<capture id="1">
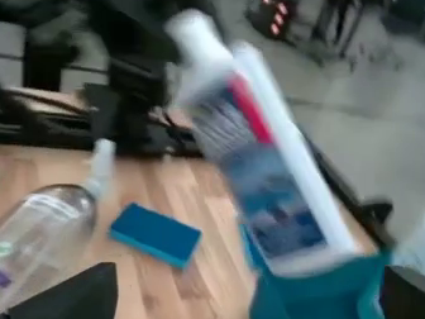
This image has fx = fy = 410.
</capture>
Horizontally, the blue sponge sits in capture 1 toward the left.
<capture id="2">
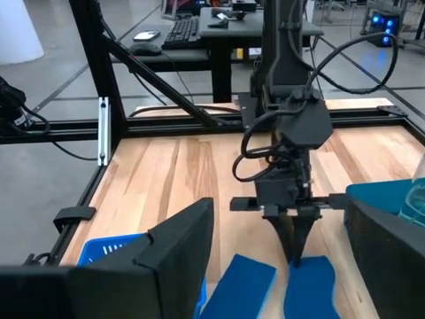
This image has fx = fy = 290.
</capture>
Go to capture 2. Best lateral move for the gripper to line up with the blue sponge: right.
